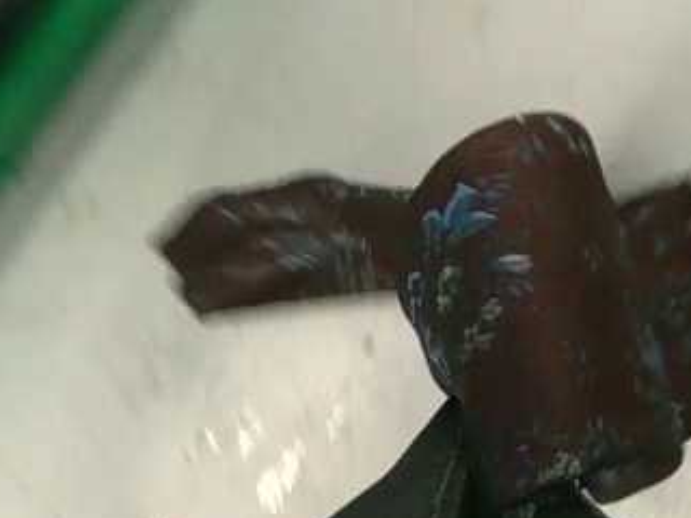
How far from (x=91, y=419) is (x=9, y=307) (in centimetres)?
5.5

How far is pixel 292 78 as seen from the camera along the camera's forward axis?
39.0 centimetres

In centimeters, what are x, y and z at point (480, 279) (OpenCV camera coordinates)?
(1.8, 0.3, 11.9)

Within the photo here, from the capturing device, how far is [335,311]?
385mm

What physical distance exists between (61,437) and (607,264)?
0.32 meters

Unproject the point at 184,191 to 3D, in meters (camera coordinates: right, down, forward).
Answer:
(-0.061, -0.027, 0.395)

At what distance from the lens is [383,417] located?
15.02 inches

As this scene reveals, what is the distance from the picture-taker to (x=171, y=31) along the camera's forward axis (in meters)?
0.40

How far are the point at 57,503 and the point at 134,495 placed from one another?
0.103 ft

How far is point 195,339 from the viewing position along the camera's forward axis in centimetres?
39.3

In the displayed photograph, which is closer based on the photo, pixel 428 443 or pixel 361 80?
pixel 428 443

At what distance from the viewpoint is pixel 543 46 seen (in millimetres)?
374

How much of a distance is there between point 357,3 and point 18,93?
0.13 meters

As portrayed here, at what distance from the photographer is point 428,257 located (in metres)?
0.13

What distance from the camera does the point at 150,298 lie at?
0.40 m

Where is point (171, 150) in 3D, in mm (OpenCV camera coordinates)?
(-66, -43, 396)

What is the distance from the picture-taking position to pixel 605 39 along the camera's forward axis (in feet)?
1.22

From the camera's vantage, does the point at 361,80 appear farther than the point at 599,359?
Yes

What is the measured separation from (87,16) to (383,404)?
0.582 feet

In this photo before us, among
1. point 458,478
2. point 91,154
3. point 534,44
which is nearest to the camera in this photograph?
point 458,478

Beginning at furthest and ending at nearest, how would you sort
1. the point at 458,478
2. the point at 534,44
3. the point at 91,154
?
the point at 91,154, the point at 534,44, the point at 458,478

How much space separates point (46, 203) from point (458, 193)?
30.8 cm

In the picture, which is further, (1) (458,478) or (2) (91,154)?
(2) (91,154)
